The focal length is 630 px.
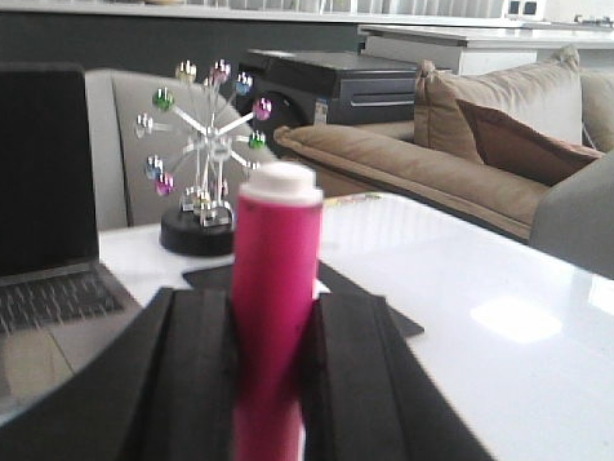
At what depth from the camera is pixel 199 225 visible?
2.383 ft

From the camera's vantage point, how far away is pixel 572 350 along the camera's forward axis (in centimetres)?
60.6

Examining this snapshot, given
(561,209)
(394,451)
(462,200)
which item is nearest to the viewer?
(394,451)

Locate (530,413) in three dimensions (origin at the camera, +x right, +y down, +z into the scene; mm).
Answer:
(171, 139, 507)

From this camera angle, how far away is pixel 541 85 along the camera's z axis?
228.9cm

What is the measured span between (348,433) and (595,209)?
1091 millimetres

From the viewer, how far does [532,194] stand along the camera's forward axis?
1.350m

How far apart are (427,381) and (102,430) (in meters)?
0.045

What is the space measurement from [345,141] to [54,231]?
3.718 ft

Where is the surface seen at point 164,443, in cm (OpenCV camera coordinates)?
(-1.8, 2.6, 7.9)

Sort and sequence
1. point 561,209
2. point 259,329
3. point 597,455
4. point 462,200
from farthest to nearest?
point 462,200 > point 561,209 > point 597,455 > point 259,329

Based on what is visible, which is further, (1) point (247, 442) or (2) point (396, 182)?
(2) point (396, 182)

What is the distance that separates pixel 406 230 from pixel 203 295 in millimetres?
766

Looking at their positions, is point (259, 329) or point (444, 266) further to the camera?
point (444, 266)

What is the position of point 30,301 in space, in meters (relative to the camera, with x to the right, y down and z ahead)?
(-0.250, 0.064, 0.565)

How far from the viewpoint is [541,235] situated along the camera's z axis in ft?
3.593

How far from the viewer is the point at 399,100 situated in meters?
2.109

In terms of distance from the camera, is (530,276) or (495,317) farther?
(530,276)

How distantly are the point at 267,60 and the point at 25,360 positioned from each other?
1.895 m

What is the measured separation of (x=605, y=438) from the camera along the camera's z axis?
1.610ft

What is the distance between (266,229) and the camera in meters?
0.102

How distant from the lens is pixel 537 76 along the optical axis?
2322 mm

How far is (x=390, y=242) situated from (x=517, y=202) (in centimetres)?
61.7
